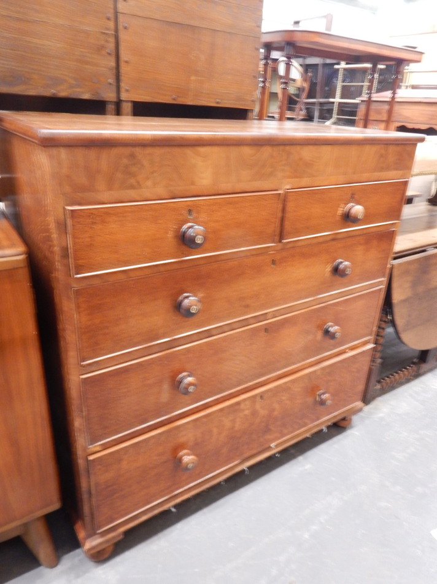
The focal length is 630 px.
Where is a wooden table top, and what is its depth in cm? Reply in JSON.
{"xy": [339, 47], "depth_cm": 263.3}
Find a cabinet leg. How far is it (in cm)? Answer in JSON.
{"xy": [40, 542], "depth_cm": 174.4}
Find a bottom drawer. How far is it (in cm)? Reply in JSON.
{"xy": [221, 436], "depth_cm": 189.2}
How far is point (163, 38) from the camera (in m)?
1.862
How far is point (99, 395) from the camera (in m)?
1.573
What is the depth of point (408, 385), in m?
2.726
